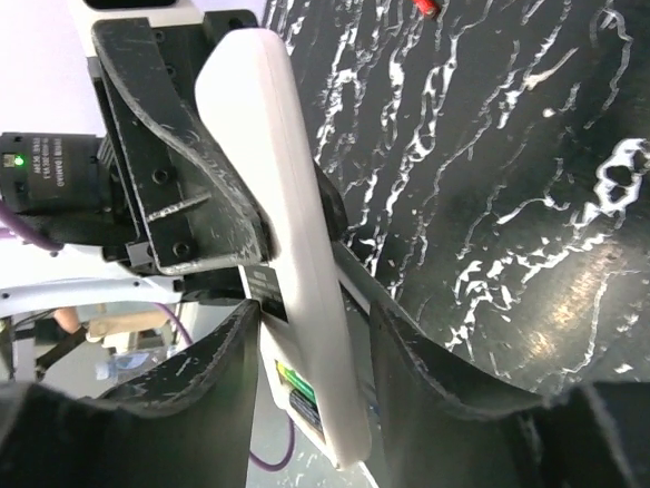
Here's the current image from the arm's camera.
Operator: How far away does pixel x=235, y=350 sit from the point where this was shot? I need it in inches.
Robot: I'd say 3.8 in.
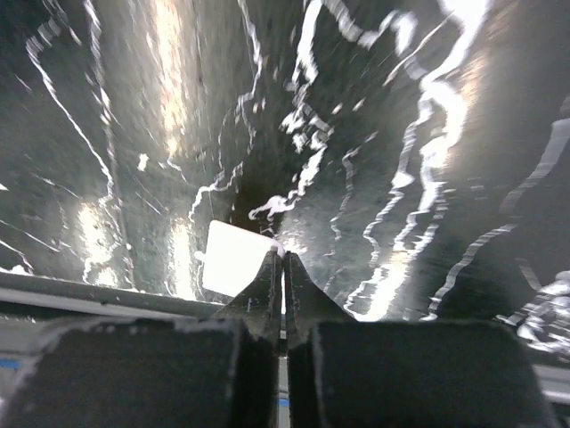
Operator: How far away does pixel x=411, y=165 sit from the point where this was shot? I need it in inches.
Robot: I'd say 5.8 in.
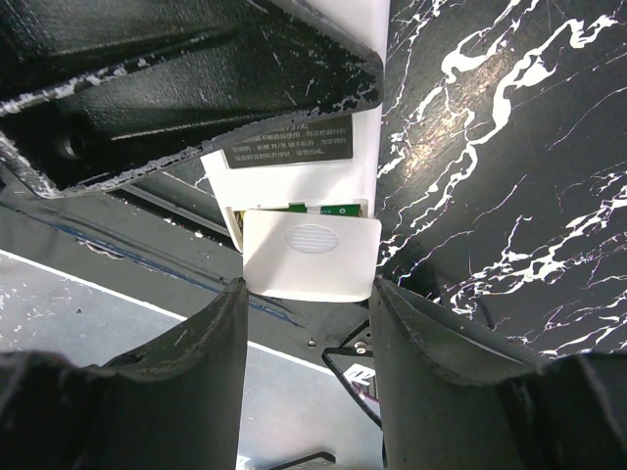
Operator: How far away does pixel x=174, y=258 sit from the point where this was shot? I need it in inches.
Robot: I'd say 14.1 in.
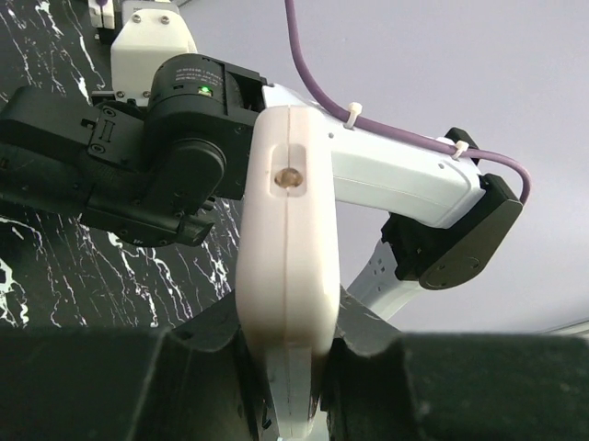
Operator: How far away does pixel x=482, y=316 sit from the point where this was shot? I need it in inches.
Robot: I'd say 31.6 in.
